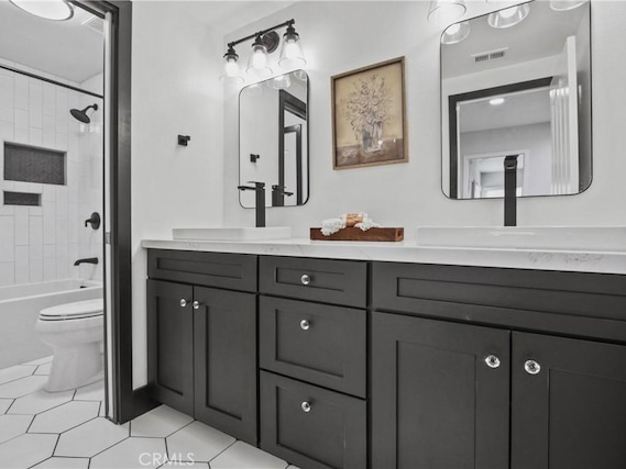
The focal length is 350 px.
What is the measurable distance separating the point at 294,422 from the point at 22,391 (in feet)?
5.82

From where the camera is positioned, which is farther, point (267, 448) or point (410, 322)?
point (267, 448)

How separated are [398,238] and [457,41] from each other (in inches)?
37.5

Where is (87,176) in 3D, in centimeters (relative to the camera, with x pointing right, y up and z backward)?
(-208, 54, -317)

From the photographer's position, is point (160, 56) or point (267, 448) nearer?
point (267, 448)

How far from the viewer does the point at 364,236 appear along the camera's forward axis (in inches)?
55.2

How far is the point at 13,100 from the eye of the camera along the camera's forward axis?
2.85 meters

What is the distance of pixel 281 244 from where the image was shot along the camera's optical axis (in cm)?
134

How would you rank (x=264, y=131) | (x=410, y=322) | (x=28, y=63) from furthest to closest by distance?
(x=28, y=63) → (x=264, y=131) → (x=410, y=322)

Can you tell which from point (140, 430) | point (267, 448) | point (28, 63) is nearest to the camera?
point (267, 448)

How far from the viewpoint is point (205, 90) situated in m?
2.21

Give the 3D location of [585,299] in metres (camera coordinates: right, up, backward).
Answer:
(0.68, -0.16, -0.88)

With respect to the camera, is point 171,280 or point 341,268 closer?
point 341,268

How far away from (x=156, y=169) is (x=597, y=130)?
2.02 metres

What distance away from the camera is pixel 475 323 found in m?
1.01

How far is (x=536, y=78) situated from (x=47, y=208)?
12.0 feet

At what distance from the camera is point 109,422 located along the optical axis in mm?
1718

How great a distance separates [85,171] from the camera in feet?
10.4

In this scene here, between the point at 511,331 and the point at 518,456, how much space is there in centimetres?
34

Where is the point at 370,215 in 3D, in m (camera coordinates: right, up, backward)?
(0.29, 0.10, -1.80)

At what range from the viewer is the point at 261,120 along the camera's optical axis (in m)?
2.17

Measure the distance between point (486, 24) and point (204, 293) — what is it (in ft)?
5.60

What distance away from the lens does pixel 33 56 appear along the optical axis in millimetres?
2792
